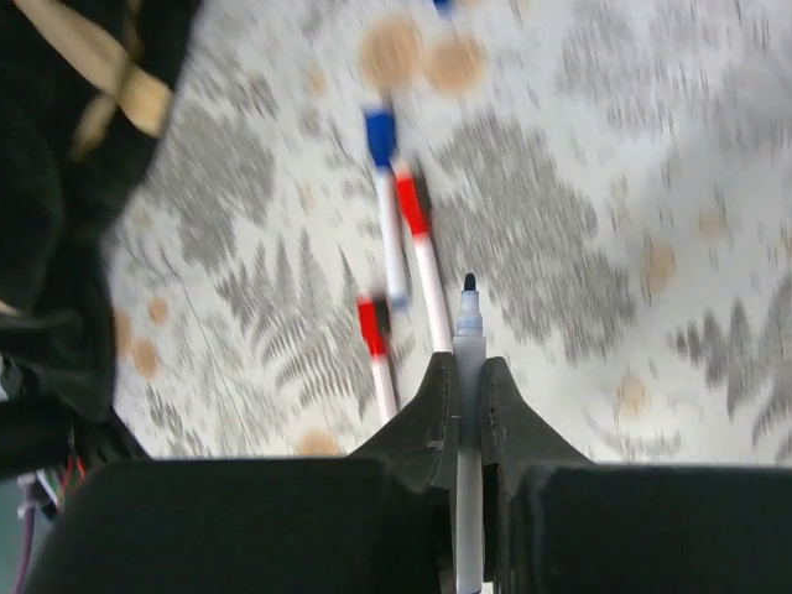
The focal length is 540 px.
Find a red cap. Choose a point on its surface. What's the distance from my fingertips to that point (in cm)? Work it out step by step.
Where the fingertips would meet: pixel (473, 369), depth ≈ 14.9 cm
Red cap: pixel (368, 308), depth ≈ 28.5 cm
Forward = object depth - fingertip depth = 28.5 - 14.9 = 13.6 cm
Right of the fingertips ≈ -5.7 cm
Down from the fingertips ≈ -1.5 cm
Distance = √(forward² + right² + down²) = √(13.6² + (-5.7)² + (-1.5)²) = 14.8 cm
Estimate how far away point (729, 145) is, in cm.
21.6
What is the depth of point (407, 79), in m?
0.28
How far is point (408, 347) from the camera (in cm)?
29.0
